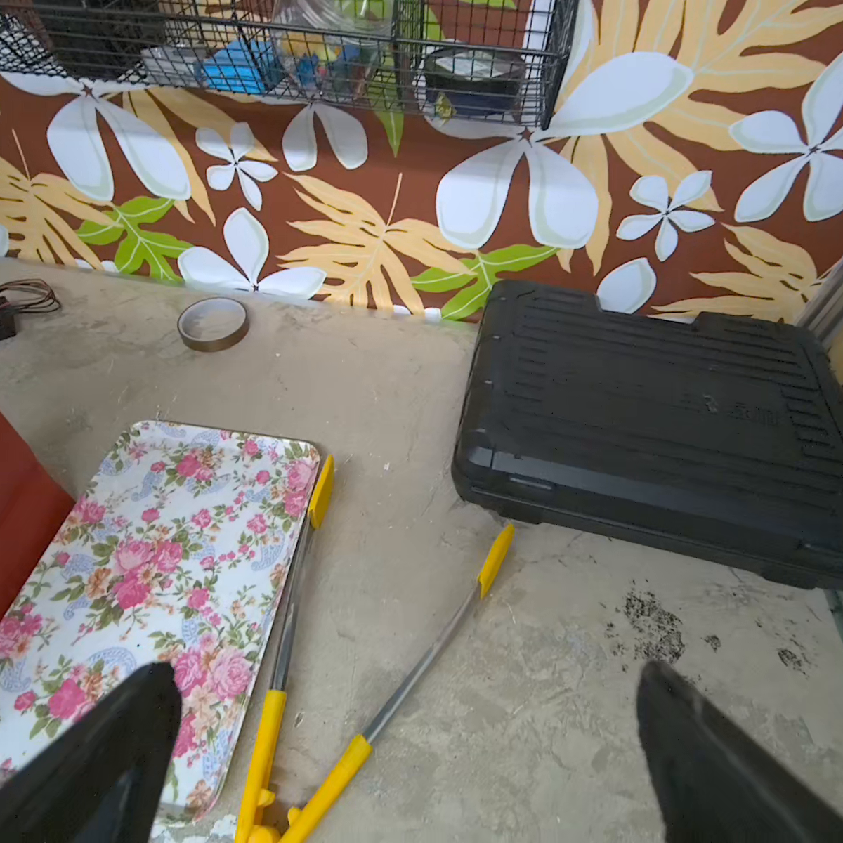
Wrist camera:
(1) Am I, at my fingertips, closer than 90 cm to the black case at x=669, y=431?
Solution: Yes
